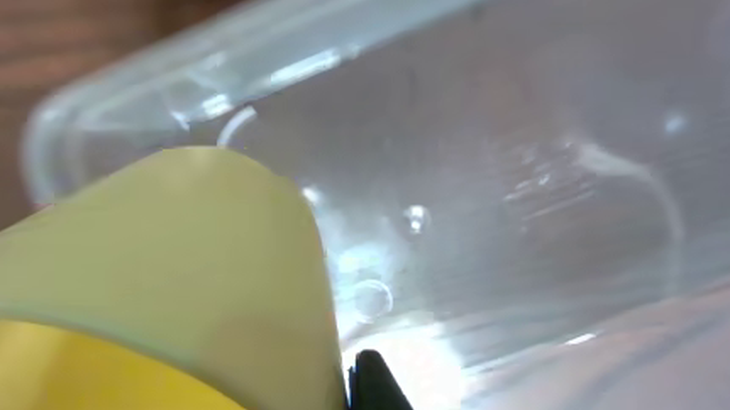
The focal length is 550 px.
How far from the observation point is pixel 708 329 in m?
0.267

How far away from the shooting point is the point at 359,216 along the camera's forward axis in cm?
24.9

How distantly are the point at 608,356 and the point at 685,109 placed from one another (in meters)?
0.118

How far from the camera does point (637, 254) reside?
258 mm

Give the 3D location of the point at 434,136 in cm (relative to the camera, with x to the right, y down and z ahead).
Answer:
(3.0, -3.0, 24.3)

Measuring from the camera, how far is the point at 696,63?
242 mm

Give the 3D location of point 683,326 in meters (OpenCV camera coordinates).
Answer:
(0.148, 0.056, 0.266)

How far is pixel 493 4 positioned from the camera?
0.232 metres

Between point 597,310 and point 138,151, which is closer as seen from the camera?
point 138,151

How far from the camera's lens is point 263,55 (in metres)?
0.233

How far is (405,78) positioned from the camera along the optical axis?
23.7cm

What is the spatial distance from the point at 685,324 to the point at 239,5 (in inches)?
9.80

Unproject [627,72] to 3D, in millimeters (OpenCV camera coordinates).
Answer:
(112, -57, 241)

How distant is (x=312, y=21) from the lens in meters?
0.231

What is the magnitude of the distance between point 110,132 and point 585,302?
0.229 metres

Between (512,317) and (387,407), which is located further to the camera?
(512,317)

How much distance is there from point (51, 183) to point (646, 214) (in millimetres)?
269

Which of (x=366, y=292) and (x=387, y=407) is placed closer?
(x=387, y=407)

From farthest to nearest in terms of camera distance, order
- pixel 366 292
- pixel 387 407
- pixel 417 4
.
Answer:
1. pixel 366 292
2. pixel 417 4
3. pixel 387 407

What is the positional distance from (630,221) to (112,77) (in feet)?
0.786

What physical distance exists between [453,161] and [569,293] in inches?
3.27

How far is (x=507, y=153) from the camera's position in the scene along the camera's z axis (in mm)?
246

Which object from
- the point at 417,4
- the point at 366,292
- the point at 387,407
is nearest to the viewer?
the point at 387,407
